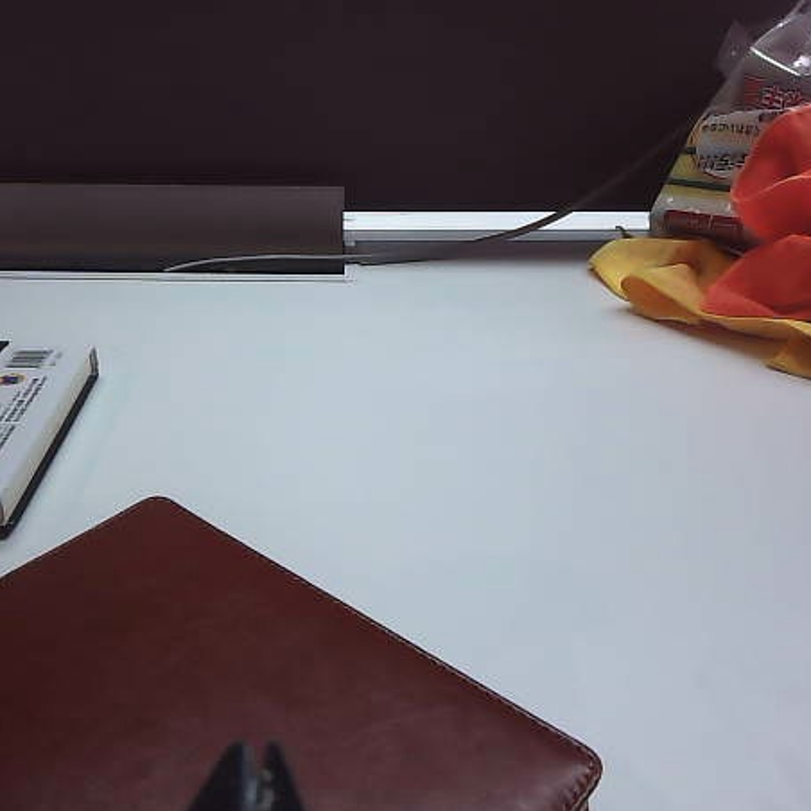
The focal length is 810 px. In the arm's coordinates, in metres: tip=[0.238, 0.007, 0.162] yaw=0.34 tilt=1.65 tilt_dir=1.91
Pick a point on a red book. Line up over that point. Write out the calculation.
Red book: pixel (187, 682)
Going straight down, the gripper lands: below the picture
Error right in the picture ≈ -0.048 m
Error up in the picture ≈ 0.138 m
Picture right, in the arm's axes = (cos(yaw), sin(yaw)) = (cos(0.34), sin(0.34)) = (0.943, 0.333)
Picture up, in the arm's axes = (-sin(yaw), cos(yaw)) = (-0.333, 0.943)
Move = error right * picture right + error up * picture up = -0.048 * (0.943, 0.333) + 0.138 * (-0.333, 0.943) = (-0.091, 0.114) m
Goal = tip + move = (0.238, 0.007) + (-0.091, 0.114) = (0.147, 0.121) m
Distance to move = sqrt((-0.091)^2 + 0.114^2) = 0.146 m
Lined up before the move (within 0.02 m)? 0.146 >= 0.02, so no
